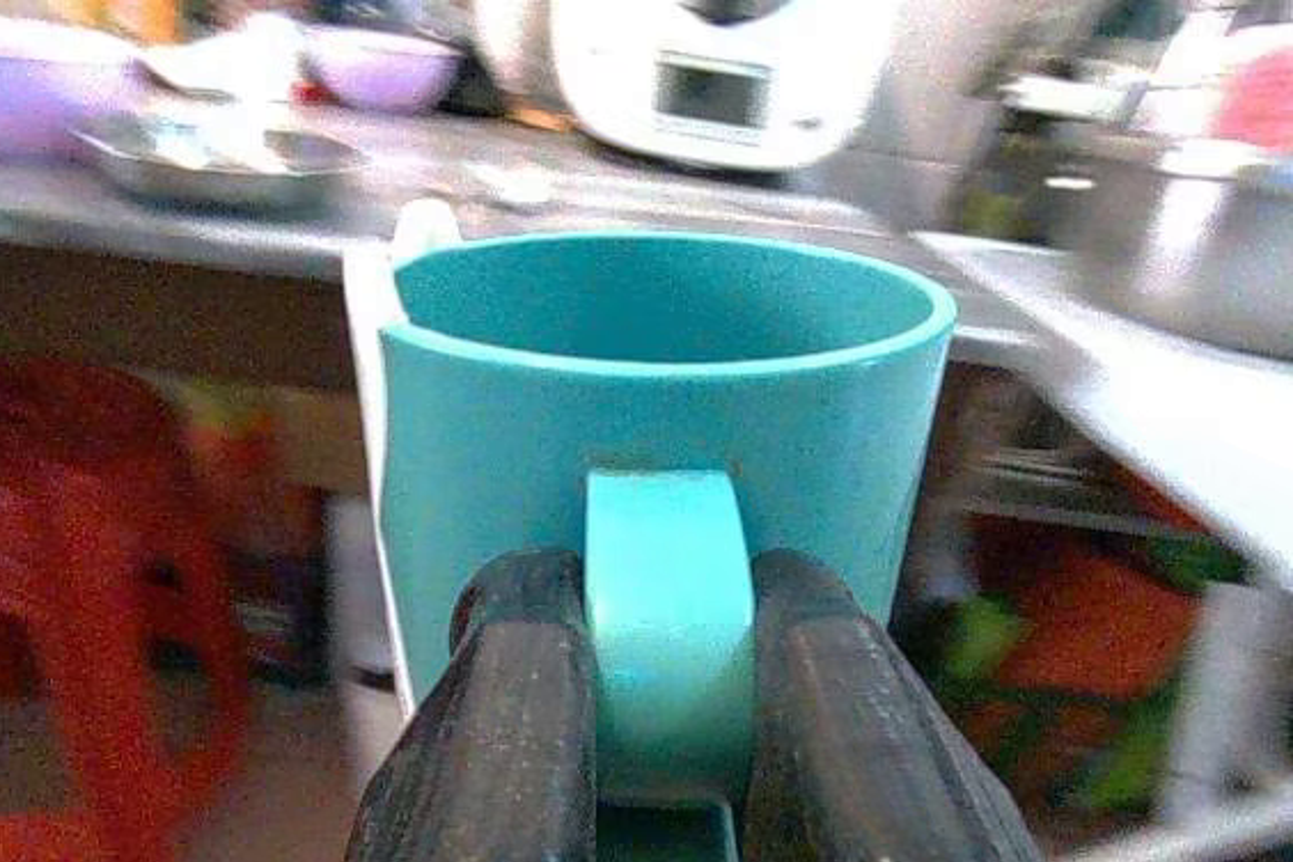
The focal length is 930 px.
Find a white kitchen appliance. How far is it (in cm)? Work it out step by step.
Location: (759, 85)
Opposite edges: (560, 85), (874, 85)
Apparent size = 874 - 560 = 314 px
Physical size ≈ 28.7 cm
Depth = focal length · physical size / apparent size = 930 · 28.7 / 314 = 85.0 cm
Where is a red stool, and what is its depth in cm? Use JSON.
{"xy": [1, 494], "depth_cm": 76.7}
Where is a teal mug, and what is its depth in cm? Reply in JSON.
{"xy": [675, 406], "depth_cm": 8.8}
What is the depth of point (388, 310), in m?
0.105
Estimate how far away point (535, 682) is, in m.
0.068
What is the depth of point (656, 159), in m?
0.857
